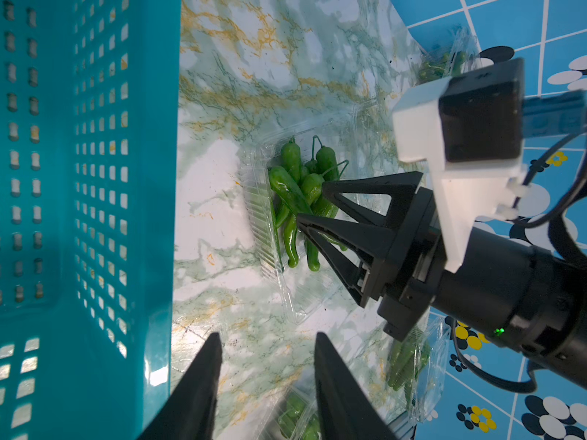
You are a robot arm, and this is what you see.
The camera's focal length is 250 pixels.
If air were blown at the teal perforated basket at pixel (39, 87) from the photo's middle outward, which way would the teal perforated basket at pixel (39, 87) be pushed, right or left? left
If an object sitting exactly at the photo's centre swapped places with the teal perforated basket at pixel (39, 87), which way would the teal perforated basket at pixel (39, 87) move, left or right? right
